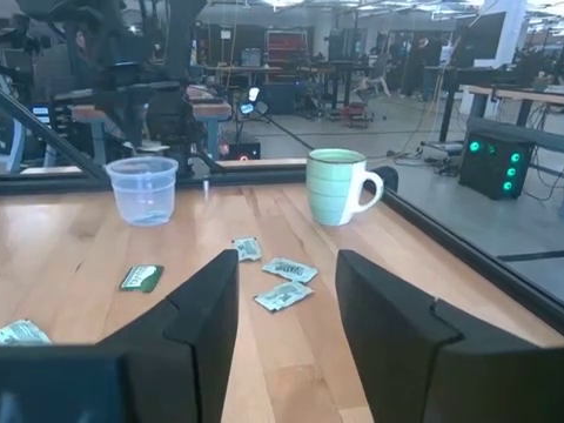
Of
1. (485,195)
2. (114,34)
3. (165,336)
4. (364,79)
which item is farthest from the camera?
(364,79)

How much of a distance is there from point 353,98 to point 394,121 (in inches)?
22.88

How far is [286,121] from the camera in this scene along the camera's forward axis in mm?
4724

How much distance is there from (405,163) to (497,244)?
1853 mm

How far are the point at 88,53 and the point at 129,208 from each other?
0.718ft

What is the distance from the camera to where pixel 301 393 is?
29.8 cm

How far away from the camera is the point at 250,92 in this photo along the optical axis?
4450 millimetres

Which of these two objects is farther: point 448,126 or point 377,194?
point 448,126

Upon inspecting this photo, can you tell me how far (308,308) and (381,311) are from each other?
333mm

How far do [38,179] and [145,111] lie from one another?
36.1 centimetres

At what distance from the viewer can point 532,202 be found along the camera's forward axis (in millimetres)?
3438

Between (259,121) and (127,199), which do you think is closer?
(127,199)

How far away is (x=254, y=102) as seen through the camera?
14.680 feet

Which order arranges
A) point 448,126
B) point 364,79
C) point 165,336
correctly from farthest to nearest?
point 364,79 > point 448,126 > point 165,336

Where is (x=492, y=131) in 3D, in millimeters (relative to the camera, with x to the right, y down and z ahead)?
(1888, -725, 3595)

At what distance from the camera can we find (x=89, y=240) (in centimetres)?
52.3

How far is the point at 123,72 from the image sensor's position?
19.31 inches

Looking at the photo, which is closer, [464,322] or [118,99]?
[464,322]

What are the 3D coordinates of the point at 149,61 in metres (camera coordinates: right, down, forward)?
(-0.179, -0.202, 0.505)

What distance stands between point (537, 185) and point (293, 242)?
3964 mm

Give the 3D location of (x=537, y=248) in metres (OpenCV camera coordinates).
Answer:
(1.658, 0.242, 2.620)

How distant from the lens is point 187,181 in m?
0.745

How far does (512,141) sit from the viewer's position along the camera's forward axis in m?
3.313
